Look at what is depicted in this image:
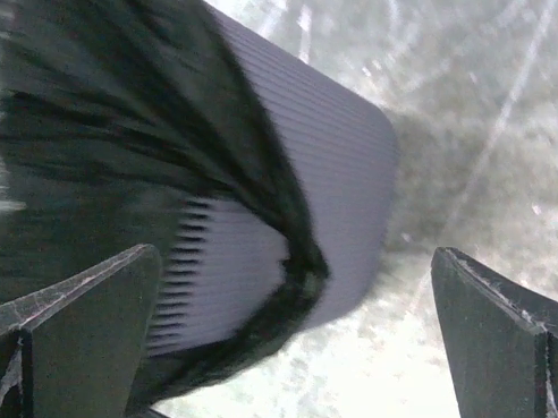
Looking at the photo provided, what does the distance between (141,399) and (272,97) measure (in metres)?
0.147

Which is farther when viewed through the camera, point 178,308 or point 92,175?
point 178,308

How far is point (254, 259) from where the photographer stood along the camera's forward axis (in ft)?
0.815

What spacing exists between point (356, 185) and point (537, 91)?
14.1cm

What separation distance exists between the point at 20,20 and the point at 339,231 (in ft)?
0.740

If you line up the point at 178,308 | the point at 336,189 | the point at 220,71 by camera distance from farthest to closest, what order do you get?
1. the point at 336,189
2. the point at 178,308
3. the point at 220,71

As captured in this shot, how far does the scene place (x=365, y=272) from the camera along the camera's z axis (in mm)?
385

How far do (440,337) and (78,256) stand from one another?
0.911 feet

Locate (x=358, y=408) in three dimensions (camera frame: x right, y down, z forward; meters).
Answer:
(0.066, 0.163, 0.402)

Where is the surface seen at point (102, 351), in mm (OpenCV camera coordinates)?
(-40, 32, 115)

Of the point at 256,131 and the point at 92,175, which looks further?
the point at 256,131

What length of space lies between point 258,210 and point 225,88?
0.200 ft

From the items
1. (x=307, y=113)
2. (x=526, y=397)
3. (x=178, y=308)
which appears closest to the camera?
(x=526, y=397)

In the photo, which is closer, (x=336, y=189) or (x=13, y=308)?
(x=13, y=308)

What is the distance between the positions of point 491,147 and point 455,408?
190mm

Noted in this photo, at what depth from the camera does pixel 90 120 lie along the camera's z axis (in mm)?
172

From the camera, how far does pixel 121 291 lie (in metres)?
0.126

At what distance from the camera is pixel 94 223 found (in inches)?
6.90

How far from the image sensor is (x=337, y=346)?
0.418 metres

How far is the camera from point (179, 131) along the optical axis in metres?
0.191

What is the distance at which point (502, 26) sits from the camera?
34.1 cm

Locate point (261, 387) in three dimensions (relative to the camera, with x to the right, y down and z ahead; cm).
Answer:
(-1.6, 16.9, 47.0)

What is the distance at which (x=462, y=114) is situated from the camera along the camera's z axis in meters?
0.358
